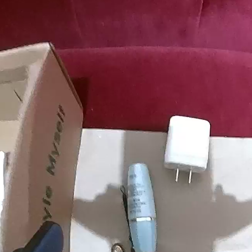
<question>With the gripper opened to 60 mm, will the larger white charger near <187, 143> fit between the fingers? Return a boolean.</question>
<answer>True</answer>
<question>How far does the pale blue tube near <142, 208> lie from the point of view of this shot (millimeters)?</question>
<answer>Approximately 217 mm.</answer>
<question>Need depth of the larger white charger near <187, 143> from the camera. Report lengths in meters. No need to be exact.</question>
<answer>Approximately 0.24 m.</answer>
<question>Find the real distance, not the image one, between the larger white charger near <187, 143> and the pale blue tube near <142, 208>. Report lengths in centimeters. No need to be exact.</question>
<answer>Approximately 8 cm.</answer>
